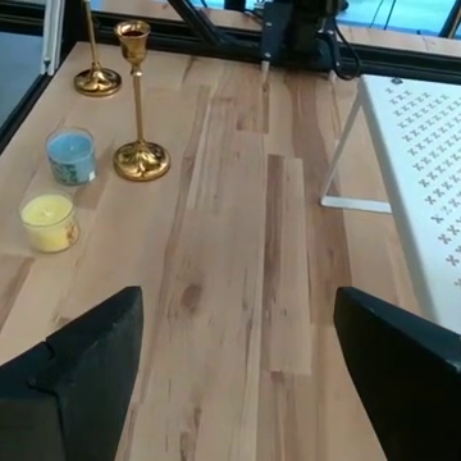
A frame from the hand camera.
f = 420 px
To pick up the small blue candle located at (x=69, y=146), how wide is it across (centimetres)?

4.7 centimetres

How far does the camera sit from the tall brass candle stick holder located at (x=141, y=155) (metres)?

0.482 metres

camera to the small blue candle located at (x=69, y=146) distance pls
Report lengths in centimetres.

45.5 centimetres

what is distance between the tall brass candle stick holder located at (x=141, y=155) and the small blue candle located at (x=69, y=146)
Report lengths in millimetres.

80 millimetres

